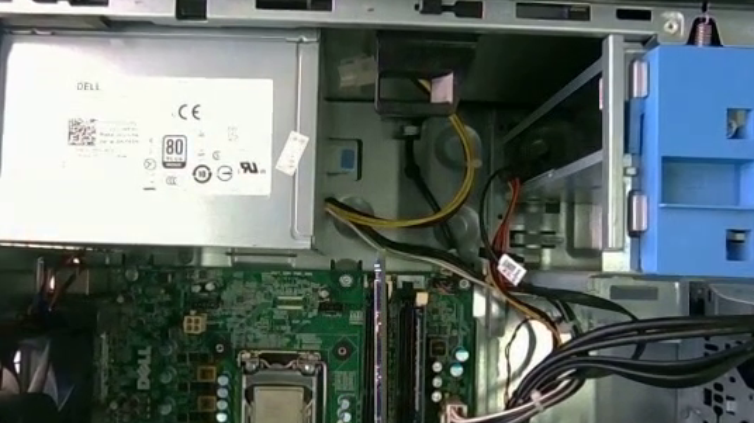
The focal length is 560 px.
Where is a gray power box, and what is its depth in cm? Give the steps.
Location: (144, 138)
Endpoints: (131, 243), (137, 32)
Span in pixels = √((137 - 131)² + (243 - 32)²) = 211 px
True span ≈ 7.7 cm
Distance = focal length · true span / span in pixels = 560 · 7.7 / 211 = 20.4 cm
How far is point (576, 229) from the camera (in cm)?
35.1
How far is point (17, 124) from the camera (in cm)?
20.2
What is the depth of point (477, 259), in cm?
34.8
